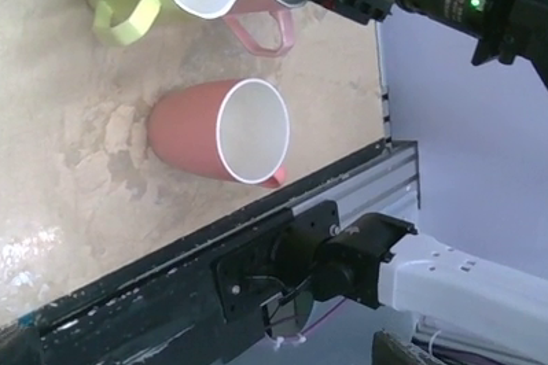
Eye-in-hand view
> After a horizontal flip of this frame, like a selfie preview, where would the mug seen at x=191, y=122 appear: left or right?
Right.
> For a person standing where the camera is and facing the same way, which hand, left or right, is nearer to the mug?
Left.
